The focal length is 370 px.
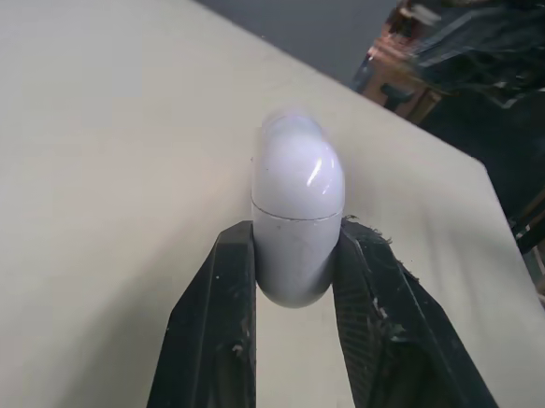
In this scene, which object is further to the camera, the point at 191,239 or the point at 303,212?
the point at 191,239

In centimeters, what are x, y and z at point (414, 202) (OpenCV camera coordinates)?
(13.8, -0.2, 36.3)

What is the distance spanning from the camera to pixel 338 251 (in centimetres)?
8.2

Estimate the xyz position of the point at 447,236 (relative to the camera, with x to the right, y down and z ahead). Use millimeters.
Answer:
(157, 29, 336)

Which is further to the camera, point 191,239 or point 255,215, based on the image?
point 191,239

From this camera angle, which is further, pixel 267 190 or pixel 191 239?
pixel 191 239

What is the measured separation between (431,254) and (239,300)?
0.269 m

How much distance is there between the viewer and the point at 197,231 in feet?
0.688

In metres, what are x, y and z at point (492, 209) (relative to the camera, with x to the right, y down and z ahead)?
(0.265, 0.007, 0.452)

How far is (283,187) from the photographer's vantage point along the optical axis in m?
0.075

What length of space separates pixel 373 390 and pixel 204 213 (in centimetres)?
17.1

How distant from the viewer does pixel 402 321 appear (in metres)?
0.062

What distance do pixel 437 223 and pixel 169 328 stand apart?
0.333 m

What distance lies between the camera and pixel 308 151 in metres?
0.078

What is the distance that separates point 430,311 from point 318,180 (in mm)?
32

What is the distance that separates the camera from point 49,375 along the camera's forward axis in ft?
0.395

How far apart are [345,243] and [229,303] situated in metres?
0.029

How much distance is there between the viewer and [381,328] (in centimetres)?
6.1

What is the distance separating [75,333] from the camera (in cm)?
13.5

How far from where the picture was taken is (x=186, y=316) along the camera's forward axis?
0.063 m

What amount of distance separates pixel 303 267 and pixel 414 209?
0.300 m
